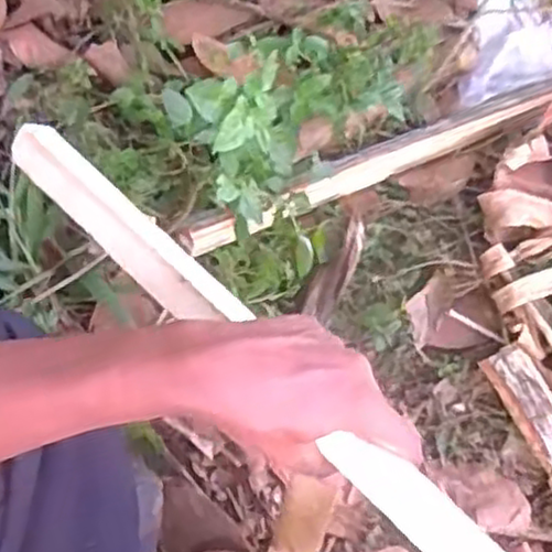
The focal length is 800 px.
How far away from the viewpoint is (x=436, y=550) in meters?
0.415

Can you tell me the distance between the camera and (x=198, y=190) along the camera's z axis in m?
0.656

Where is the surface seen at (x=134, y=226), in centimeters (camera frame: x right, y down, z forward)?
(-9.1, -3.1, 52.4)

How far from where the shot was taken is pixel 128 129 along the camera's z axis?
0.790 meters

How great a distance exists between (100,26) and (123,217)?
13.98 inches

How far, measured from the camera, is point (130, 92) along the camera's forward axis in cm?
75.5

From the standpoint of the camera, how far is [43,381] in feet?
1.287

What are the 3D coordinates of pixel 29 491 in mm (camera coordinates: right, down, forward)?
(-146, 128, 461)

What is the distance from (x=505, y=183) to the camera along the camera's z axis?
0.743 meters

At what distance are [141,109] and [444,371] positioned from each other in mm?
366

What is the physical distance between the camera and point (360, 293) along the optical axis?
757 millimetres

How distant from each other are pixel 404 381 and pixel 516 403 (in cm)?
9.8

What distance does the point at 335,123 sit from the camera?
784 mm

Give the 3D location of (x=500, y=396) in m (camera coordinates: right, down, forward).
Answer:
(0.197, 0.106, 0.687)

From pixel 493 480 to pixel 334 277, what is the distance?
0.735 feet

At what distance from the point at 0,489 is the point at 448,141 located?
0.550m

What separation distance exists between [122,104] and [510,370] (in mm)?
427

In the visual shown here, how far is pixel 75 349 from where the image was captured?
0.406 metres
